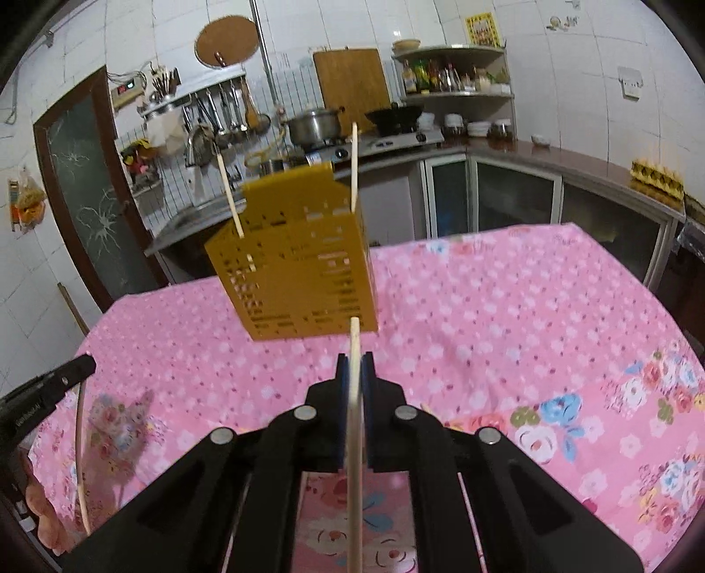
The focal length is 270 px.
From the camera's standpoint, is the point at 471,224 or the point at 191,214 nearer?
the point at 191,214

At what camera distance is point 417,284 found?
1.085 feet

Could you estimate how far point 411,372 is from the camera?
22.9 centimetres

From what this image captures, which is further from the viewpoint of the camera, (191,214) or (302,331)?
(191,214)

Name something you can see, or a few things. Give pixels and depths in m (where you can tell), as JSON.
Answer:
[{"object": "kitchen counter", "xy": [551, 159], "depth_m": 0.827}, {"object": "dark door", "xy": [84, 185]}, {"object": "pot", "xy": [315, 126], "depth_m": 1.050}]

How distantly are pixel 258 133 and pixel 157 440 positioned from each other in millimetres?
1477

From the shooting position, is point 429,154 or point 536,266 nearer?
point 536,266

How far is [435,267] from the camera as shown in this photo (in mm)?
352

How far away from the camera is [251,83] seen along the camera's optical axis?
1.084 metres

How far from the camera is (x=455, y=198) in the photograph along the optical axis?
1.301m

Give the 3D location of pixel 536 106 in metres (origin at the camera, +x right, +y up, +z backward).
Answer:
(1.098, 1.096, -1.070)

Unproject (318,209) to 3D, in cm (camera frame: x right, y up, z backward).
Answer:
(-3.8, 8.8, -28.9)

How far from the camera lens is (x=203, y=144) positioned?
1.056m

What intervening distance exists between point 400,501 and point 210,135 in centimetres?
140.6

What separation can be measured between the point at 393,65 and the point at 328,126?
2.841ft

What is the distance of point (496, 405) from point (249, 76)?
5.474 feet

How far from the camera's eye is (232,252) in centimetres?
23.8

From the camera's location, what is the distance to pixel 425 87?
132.1 centimetres
